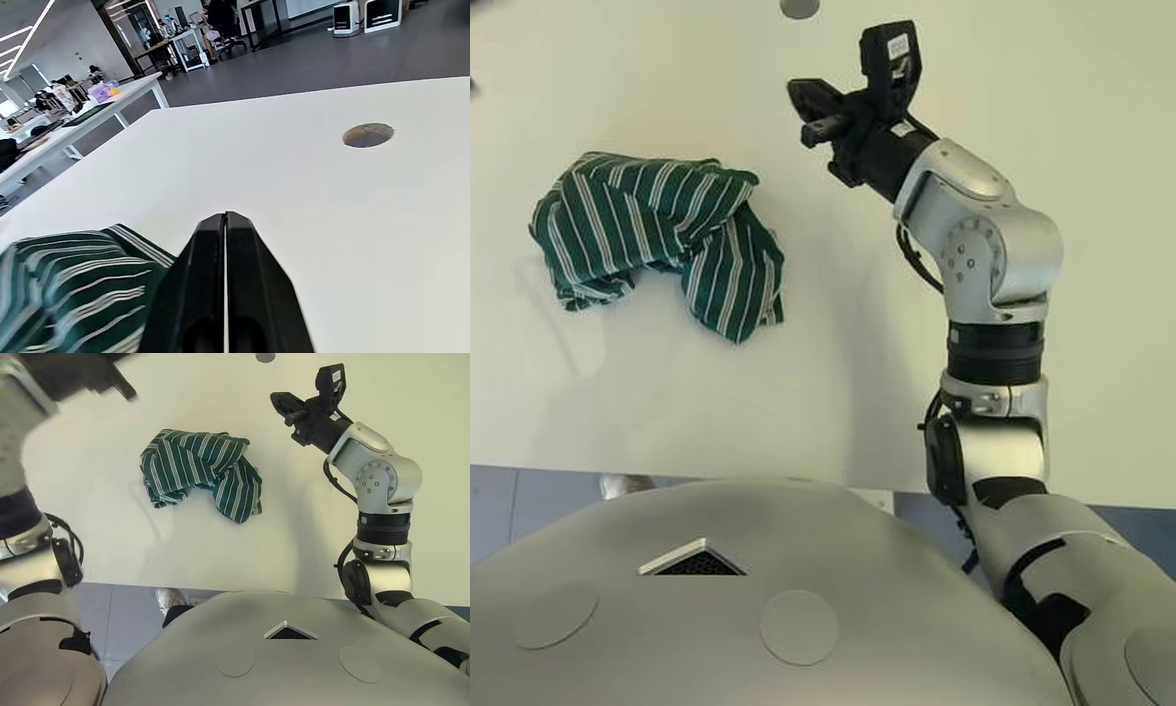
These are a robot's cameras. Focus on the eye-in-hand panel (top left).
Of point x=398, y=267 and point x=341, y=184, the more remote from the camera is point x=341, y=184.
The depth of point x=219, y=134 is 454 millimeters.
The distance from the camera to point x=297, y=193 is 264 millimeters.
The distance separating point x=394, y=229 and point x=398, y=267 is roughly 37 millimeters.
